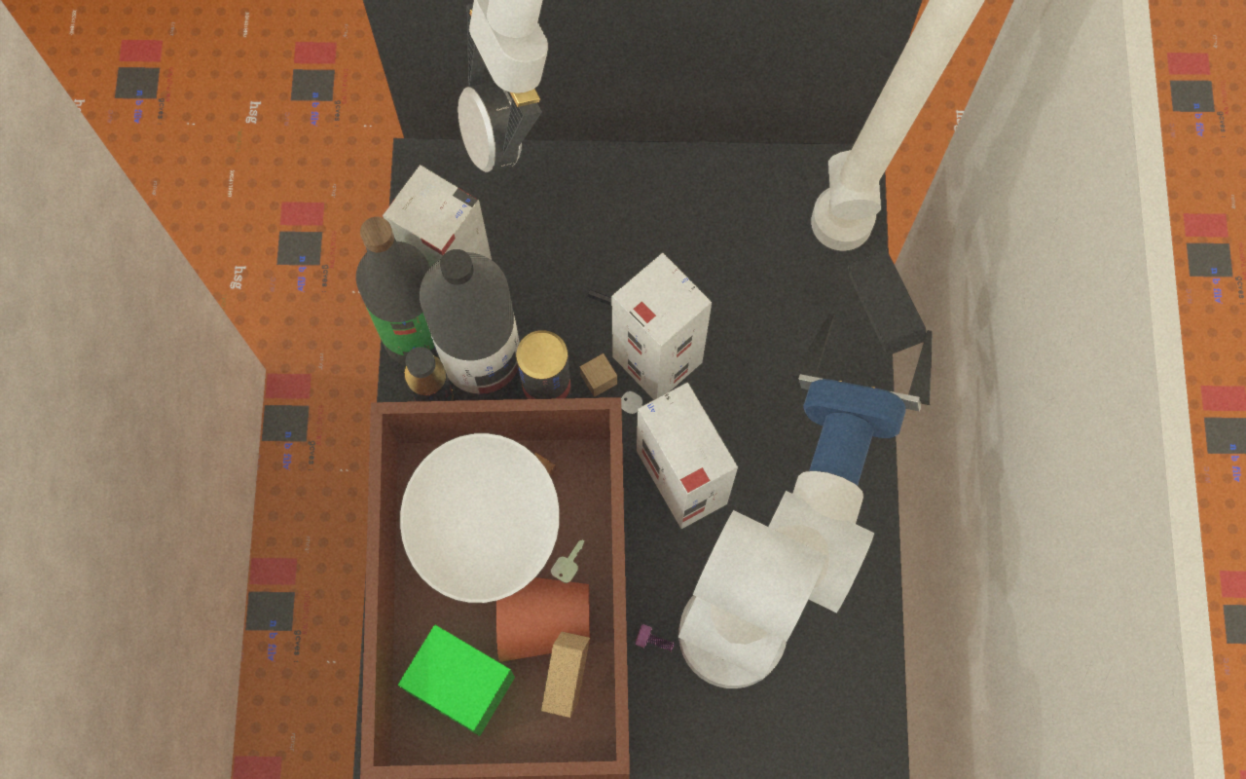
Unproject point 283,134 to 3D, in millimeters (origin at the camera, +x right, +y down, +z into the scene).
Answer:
(-629, -472, 2863)

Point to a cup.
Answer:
(540, 617)

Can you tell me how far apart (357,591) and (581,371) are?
3.437 ft

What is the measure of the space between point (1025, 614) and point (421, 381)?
0.653 meters

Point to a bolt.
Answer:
[652, 639]

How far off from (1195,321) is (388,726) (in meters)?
1.776

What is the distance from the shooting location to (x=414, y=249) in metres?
1.567

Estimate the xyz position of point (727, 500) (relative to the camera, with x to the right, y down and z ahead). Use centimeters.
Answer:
(11.4, 12.1, 167.8)

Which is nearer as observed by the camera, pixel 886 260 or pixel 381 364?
pixel 886 260

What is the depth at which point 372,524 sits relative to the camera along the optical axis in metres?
1.565

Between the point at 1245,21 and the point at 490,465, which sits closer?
the point at 490,465

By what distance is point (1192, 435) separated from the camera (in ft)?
8.839

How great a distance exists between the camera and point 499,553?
1602 millimetres

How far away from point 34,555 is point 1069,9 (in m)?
1.192

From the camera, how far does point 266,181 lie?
2.836m

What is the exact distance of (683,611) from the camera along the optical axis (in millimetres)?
1628

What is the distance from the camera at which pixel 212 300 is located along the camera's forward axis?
2375 mm

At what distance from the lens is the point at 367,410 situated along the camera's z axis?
8.880 ft

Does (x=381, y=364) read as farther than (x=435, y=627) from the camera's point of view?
Yes
